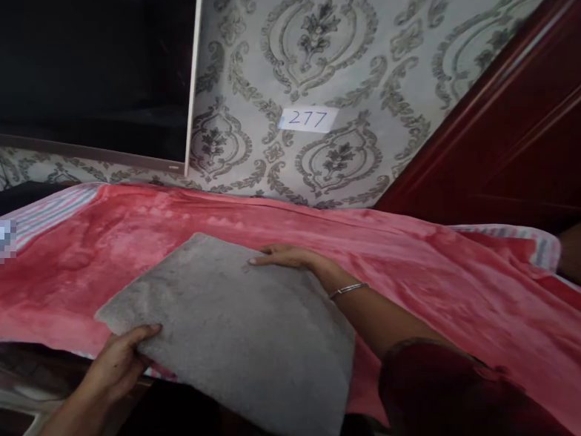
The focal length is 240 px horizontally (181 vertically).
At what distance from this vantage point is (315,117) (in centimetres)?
65.0

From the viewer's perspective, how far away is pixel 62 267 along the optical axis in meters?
0.338

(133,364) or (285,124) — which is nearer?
(133,364)

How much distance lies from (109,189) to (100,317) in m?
0.490

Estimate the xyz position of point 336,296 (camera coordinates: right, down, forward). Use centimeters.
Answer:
(5.7, 14.7, 38.1)

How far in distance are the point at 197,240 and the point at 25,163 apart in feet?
2.603

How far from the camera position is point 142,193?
1.941 feet

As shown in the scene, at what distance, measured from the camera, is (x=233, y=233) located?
0.589m

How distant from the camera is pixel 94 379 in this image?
21.2 cm

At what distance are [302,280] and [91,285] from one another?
15.44 inches

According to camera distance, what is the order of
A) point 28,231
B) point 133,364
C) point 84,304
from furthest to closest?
point 28,231 > point 84,304 > point 133,364

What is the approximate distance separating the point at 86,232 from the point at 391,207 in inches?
35.00

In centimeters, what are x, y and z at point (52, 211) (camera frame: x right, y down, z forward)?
(-61.9, -2.2, 46.8)

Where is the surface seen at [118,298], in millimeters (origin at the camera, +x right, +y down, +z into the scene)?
(-242, 155, 285)

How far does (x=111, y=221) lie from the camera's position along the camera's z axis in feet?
1.572

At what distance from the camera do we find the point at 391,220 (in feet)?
2.859

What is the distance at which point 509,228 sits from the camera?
0.992m

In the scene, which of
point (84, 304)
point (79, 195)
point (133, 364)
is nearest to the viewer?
point (133, 364)

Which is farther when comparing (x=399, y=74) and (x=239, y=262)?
(x=399, y=74)

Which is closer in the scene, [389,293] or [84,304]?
[84,304]

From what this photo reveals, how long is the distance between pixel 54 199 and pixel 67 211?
10.8cm

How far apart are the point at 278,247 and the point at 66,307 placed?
15.25 inches

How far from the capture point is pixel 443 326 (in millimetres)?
541
